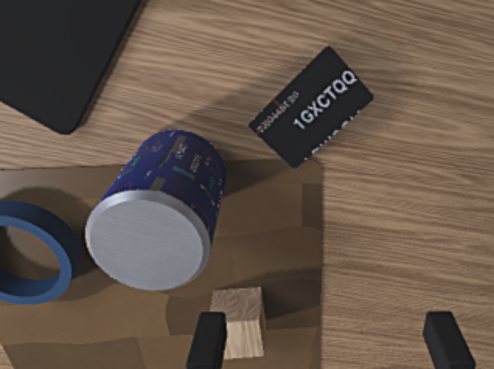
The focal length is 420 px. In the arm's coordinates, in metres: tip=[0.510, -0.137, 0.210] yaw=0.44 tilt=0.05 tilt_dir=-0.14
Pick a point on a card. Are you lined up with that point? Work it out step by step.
Card: pixel (311, 107)
Where the gripper would land: (294, 113)
Error right in the image ≈ 0.013 m
Error up in the image ≈ 0.004 m
Image right, in the arm's axes = (cos(yaw), sin(yaw)) = (cos(0.44), sin(0.44)) = (0.905, 0.426)
Image up, in the arm's axes = (-sin(yaw), cos(yaw)) = (-0.426, 0.905)
Move = error right × image right + error up × image up = 0.013 × (0.905, 0.426) + 0.004 × (-0.426, 0.905) = (0.010, 0.009) m
New position = tip + move = (0.510, -0.137) + (0.010, 0.009) = (0.520, -0.128) m
Distance to move = √(0.010² + 0.009²) = 0.013 m
Lined up (within 0.02 m)? 0.013 < 0.02, so yes
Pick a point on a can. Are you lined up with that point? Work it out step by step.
Can: pixel (160, 213)
Where the gripper would land: (294, 113)
Error right in the image ≈ -0.082 m
Error up in the image ≈ -0.023 m
Image right, in the arm's axes = (cos(yaw), sin(yaw)) = (cos(0.44), sin(0.44)) = (0.905, 0.426)
Image up, in the arm's axes = (-sin(yaw), cos(yaw)) = (-0.426, 0.905)
Move = error right × image right + error up × image up = -0.082 × (0.905, 0.426) + (-0.023) × (-0.426, 0.905) = (-0.064, -0.056) m
New position = tip + move = (0.510, -0.137) + (-0.064, -0.056) = (0.446, -0.193) m
Distance to move = √((-0.064)² + (-0.056)²) = 0.085 m
Lined up (within 0.02 m)? 0.085 ≥ 0.02, so no
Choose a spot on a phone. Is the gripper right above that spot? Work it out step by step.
Phone: pixel (62, 0)
Where the gripper would land: (294, 113)
Error right in the image ≈ -0.152 m
Error up in the image ≈ 0.080 m
Image right, in the arm's axes = (cos(yaw), sin(yaw)) = (cos(0.44), sin(0.44)) = (0.905, 0.426)
Image up, in the arm's axes = (-sin(yaw), cos(yaw)) = (-0.426, 0.905)
Move = error right × image right + error up × image up = -0.152 × (0.905, 0.426) + 0.080 × (-0.426, 0.905) = (-0.172, 0.008) m
New position = tip + move = (0.510, -0.137) + (-0.172, 0.008) = (0.338, -0.129) m
Distance to move = √((-0.172)² + 0.008²) = 0.172 m
Lined up (within 0.02 m)? 0.172 ≥ 0.02, so no
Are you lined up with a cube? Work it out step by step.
Cube: pixel (243, 321)
Where the gripper would land: (294, 113)
Error right in the image ≈ -0.049 m
Error up in the image ≈ -0.174 m
Image right, in the arm's axes = (cos(yaw), sin(yaw)) = (cos(0.44), sin(0.44)) = (0.905, 0.426)
Image up, in the arm's axes = (-sin(yaw), cos(yaw)) = (-0.426, 0.905)
Move = error right × image right + error up × image up = -0.049 × (0.905, 0.426) + (-0.174) × (-0.426, 0.905) = (0.030, -0.178) m
New position = tip + move = (0.510, -0.137) + (0.030, -0.178) = (0.540, -0.315) m
Distance to move = √(0.030² + (-0.178)²) = 0.181 m
Lined up (within 0.02 m)? 0.181 ≥ 0.02, so no
